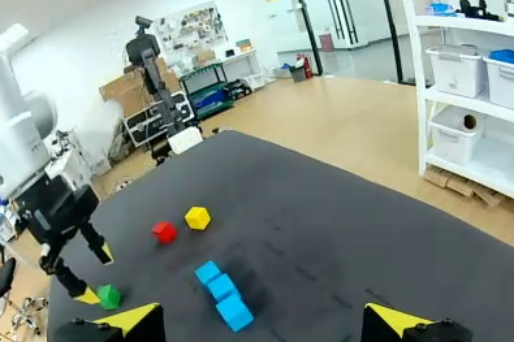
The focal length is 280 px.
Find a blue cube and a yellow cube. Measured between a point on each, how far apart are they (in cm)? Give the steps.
Blue cube: at (233, 311), depth ≈ 30.9 cm
Yellow cube: at (199, 217), depth ≈ 49.0 cm
Offset across the image ≈ 13.7 cm
Depth offset = 49.0 - 30.9 = 18.1 cm
Total distance = √(offset across the image² + depth offset²) = √(13.7² + 18.1²) = 22.7 cm
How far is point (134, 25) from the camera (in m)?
2.938
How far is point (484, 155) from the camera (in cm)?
125.3
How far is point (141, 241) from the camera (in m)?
0.527
